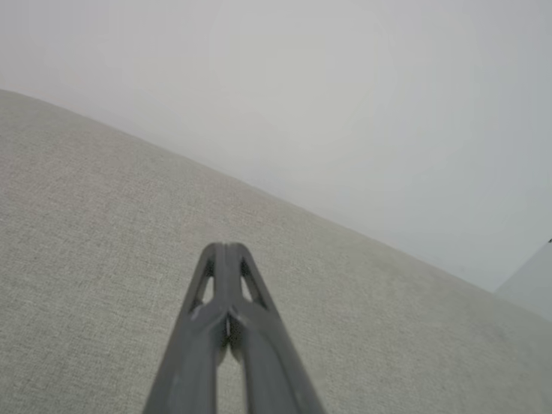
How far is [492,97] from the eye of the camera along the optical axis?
0.645 metres

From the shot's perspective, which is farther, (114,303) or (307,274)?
(307,274)

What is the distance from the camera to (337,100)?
2.052 feet

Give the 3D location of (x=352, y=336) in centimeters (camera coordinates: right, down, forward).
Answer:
(6.3, 10.7, 32.0)

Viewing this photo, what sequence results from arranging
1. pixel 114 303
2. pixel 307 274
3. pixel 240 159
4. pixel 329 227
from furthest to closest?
1. pixel 240 159
2. pixel 329 227
3. pixel 307 274
4. pixel 114 303

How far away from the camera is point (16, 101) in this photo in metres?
0.415

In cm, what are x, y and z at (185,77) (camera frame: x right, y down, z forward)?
(-14.8, -21.3, 58.6)

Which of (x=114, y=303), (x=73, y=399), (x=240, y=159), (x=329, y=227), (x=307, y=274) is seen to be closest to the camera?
(x=73, y=399)

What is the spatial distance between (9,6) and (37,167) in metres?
0.396

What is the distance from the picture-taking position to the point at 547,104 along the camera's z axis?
2.164 feet

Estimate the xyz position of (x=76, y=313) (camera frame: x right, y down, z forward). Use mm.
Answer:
(-123, 66, 216)

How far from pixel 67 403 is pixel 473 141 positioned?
0.709m

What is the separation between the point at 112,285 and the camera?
0.800ft

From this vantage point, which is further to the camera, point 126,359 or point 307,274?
point 307,274

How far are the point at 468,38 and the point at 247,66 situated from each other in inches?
13.42

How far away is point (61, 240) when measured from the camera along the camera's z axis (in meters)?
0.254

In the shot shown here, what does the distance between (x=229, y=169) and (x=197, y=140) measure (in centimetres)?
7.7

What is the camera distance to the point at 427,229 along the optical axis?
2.520 feet

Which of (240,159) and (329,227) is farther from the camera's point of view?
(240,159)

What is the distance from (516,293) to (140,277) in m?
0.976

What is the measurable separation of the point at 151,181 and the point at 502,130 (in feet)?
1.994

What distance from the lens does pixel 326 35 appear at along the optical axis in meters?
0.572

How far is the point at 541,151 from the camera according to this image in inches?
27.75
